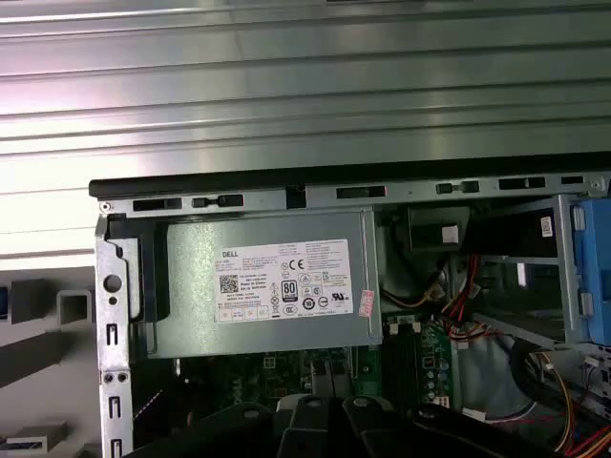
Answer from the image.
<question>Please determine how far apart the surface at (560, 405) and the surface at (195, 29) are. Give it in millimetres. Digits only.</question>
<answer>482</answer>
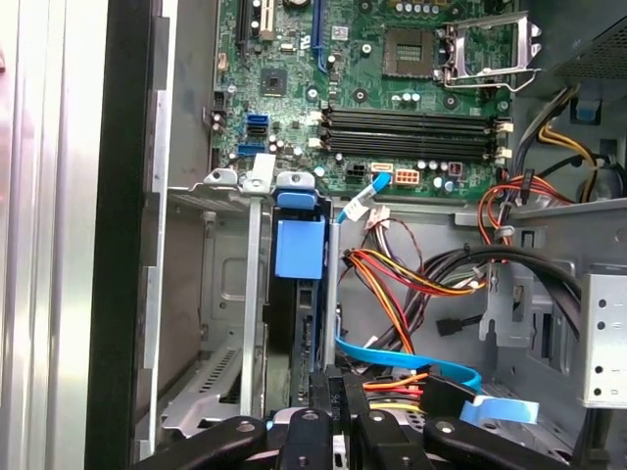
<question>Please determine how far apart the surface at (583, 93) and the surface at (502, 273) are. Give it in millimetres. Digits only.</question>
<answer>177</answer>
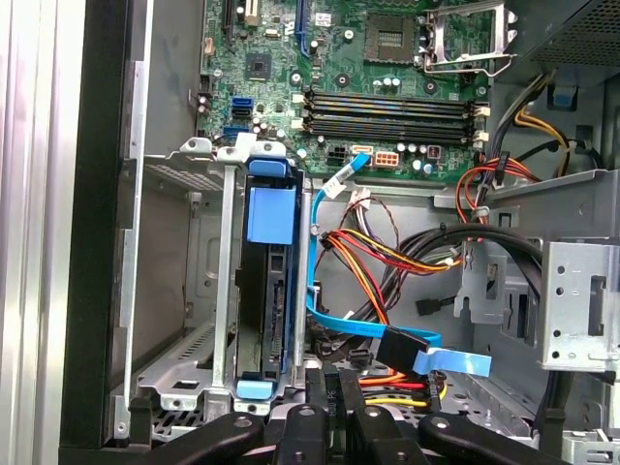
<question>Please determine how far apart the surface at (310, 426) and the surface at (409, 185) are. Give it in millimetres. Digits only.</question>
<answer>267</answer>
